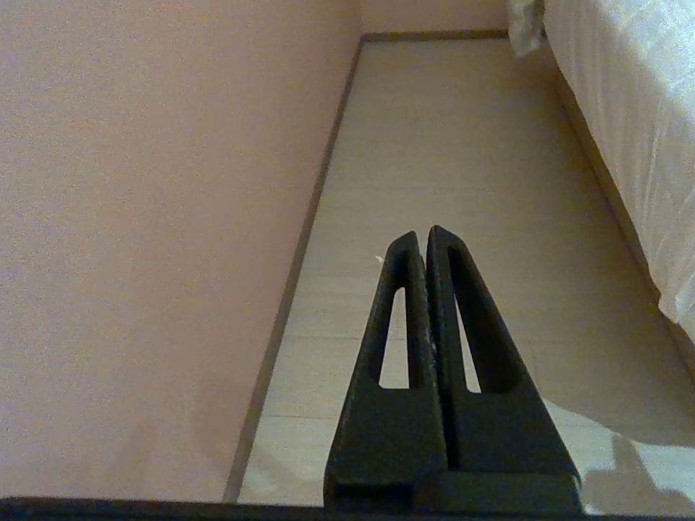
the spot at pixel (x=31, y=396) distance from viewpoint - 16.0 in
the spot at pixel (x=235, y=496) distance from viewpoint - 31.8 in
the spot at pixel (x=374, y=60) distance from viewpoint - 82.1 in
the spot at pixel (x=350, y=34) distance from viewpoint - 73.7 in
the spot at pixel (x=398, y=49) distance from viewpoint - 84.4 in
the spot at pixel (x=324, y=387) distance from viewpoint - 37.5 in
